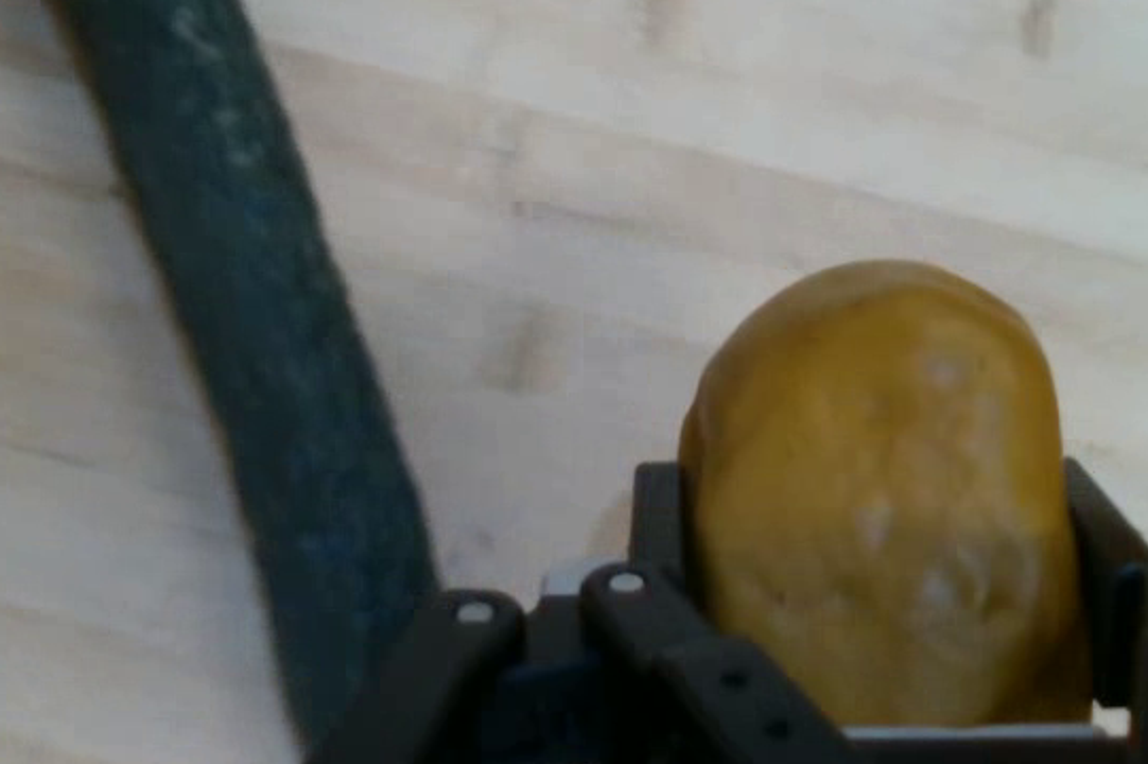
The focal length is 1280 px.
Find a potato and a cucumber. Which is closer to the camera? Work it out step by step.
Potato: pixel (890, 487), depth ≈ 15.1 cm
Cucumber: pixel (213, 242), depth ≈ 26.8 cm
Compare the depths: 15.1 < 26.8
Answer: potato
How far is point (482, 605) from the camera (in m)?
0.133
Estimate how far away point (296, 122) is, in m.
0.312
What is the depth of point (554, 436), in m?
0.289
